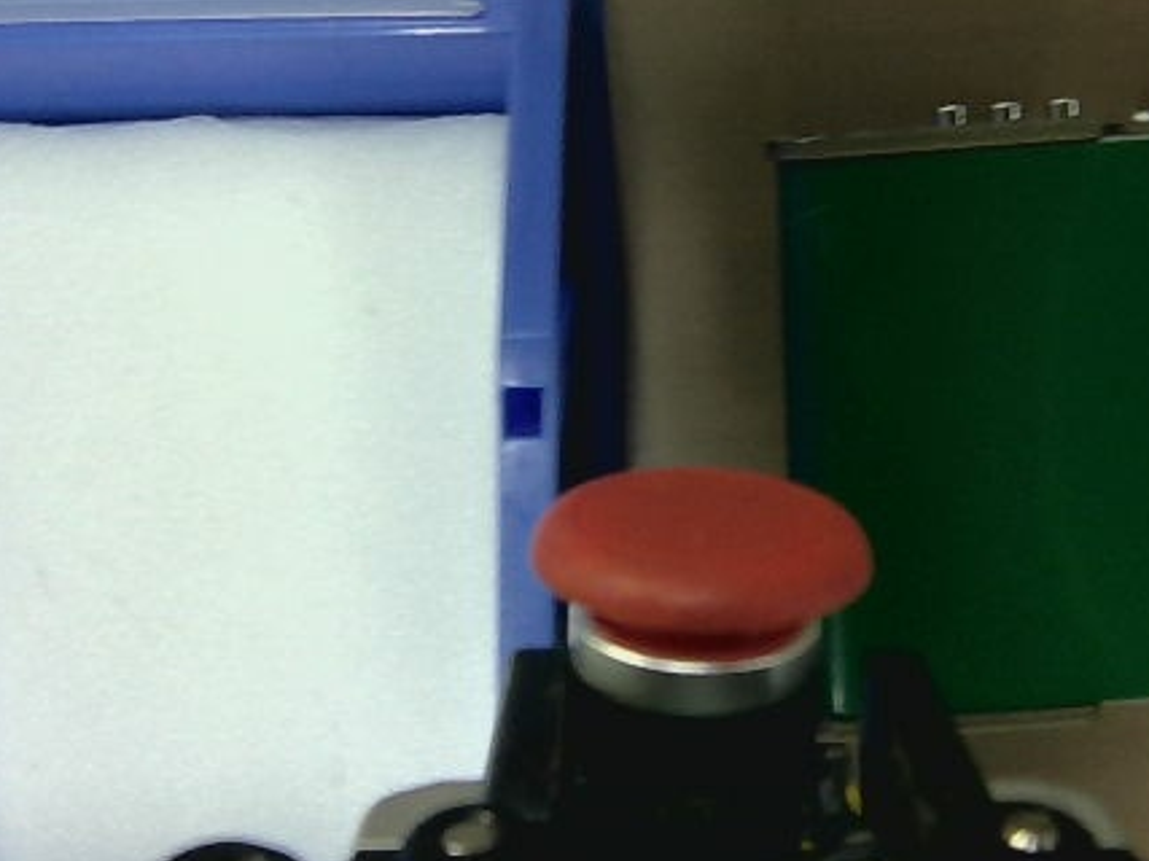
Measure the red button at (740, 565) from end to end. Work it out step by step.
Real size ≈ 4.2 cm
Edge pixels: (536, 565), (870, 565)
Apparent size = 870 - 536 = 334 px
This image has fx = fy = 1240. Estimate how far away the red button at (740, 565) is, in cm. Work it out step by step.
Distance = focal length * real size / apparent size = 1240 * 4.2 / 334 = 15.6 cm
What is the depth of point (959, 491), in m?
0.315
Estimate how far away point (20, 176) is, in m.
0.352
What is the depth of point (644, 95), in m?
0.363
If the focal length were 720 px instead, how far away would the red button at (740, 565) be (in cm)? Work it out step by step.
Distance = focal length * real size / apparent size = 720 * 4.2 / 334 = 9.1 cm
